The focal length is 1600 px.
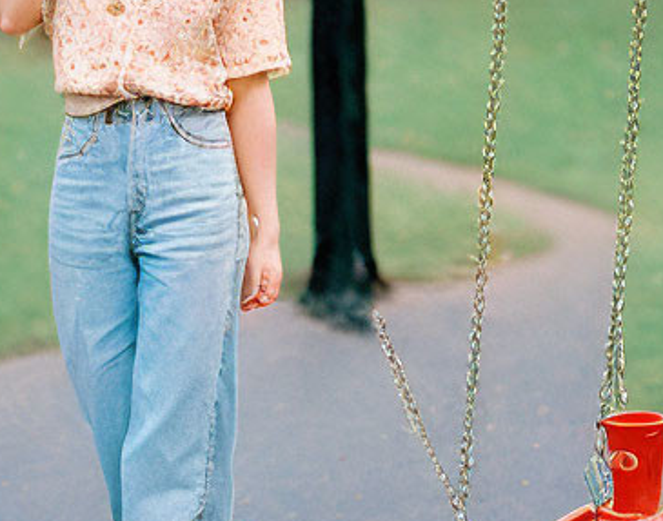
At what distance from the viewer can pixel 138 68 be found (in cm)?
258

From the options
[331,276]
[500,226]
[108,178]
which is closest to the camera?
[108,178]

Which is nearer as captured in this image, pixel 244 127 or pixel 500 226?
pixel 244 127

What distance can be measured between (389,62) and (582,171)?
2238 mm

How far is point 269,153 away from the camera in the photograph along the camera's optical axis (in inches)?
108

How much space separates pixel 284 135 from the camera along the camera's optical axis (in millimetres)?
9608

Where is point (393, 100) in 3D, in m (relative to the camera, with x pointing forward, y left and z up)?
(10.27, -0.40, 1.03)

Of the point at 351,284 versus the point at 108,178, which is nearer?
the point at 108,178

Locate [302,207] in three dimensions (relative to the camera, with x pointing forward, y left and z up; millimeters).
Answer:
(8284, 148, 273)

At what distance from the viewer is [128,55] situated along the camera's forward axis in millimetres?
2581

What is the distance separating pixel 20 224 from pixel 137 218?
570cm

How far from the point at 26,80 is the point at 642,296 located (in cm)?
498

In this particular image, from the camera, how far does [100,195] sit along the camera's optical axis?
104 inches

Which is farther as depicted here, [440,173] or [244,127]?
[440,173]

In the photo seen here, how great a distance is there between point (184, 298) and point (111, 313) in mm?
140

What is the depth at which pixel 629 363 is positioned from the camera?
19.8ft

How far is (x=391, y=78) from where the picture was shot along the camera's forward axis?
418 inches

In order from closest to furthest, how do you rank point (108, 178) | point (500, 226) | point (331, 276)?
point (108, 178), point (331, 276), point (500, 226)

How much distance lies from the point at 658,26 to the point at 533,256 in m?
4.35

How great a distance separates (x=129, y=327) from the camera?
2717 millimetres

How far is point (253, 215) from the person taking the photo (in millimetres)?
2803

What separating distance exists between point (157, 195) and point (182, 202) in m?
0.04

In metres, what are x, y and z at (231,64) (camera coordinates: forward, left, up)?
(2.70, 0.17, 0.33)
